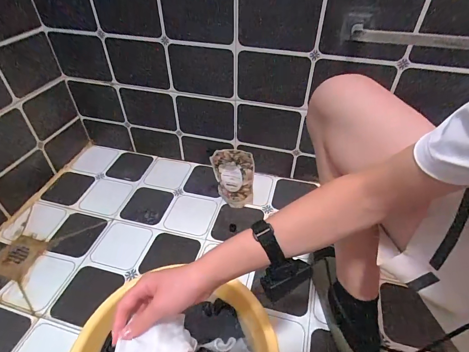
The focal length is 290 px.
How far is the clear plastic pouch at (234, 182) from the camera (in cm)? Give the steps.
Edge pixels: (232, 149), (232, 207)
True span ≈ 17.1 cm
Span in the image = 207 − 149 = 58 px
Depth = focal length × true span / span in the image = 290 × 17.1 / 58 = 85.5 cm
